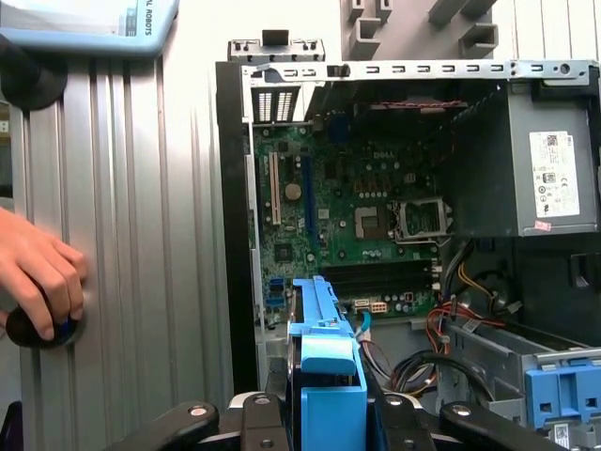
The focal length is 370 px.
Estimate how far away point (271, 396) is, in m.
0.114
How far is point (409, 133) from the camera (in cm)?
45.6
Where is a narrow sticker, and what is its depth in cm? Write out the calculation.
Position in the image: (551, 147)
Edge pixels: (550, 132), (558, 216)
Apparent size = √((558 − 550)² + (216 − 132)²) = 84 px
Actual size ≈ 7.8 cm
Depth = focal length × actual size / apparent size = 370 × 7.8 / 84 = 34.4 cm
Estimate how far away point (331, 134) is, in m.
0.460
